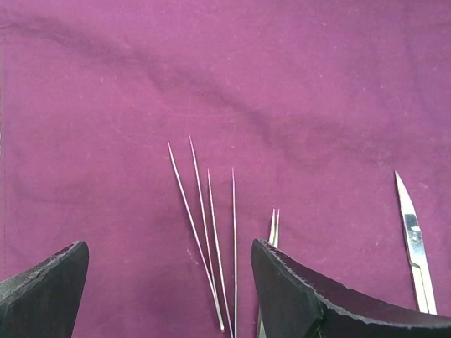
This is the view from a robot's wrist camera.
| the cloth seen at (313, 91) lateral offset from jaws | 0.100 m to the right |
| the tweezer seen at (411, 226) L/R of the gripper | Right |
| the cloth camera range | 0.235 m |
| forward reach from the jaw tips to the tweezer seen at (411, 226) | 0.048 m |
